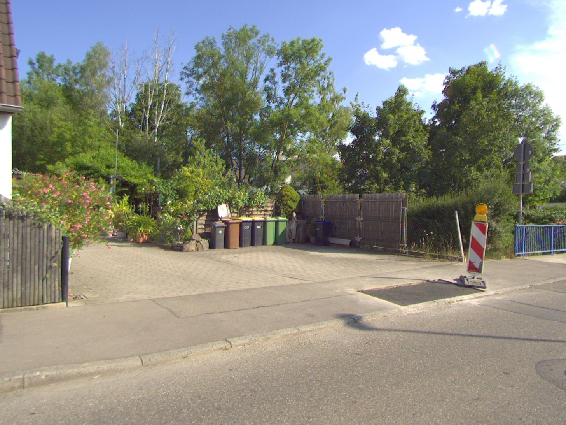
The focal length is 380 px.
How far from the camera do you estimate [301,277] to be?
852cm

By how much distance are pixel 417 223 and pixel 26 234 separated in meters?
13.9

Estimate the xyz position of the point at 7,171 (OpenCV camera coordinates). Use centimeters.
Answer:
(-472, -67, 624)

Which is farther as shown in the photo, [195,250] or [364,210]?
[364,210]

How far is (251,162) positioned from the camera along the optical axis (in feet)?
94.3

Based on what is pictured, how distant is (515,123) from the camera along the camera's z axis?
2521 cm

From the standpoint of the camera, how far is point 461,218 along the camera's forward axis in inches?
540

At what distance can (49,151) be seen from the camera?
39448 mm

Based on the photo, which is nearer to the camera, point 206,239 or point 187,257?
point 187,257

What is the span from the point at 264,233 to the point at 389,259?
17.3 feet

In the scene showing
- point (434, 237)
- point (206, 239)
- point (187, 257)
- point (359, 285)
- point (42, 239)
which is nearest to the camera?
point (42, 239)

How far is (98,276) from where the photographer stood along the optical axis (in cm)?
826

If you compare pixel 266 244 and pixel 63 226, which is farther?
pixel 266 244

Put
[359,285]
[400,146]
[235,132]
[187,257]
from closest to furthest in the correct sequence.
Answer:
[359,285] < [187,257] < [400,146] < [235,132]

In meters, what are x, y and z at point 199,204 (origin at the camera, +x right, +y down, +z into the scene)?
(-3.05, -0.29, 13.81)

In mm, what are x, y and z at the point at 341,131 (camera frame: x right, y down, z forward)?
(5326, -7201, 35819)

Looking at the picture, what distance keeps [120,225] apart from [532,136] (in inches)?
990

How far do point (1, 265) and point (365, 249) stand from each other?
11.2m

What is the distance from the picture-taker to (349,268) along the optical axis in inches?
389

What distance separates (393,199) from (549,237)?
5930 mm

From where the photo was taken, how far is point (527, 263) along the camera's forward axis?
1128cm

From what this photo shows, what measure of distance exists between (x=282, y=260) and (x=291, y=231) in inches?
206

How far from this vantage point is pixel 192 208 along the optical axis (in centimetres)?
1383
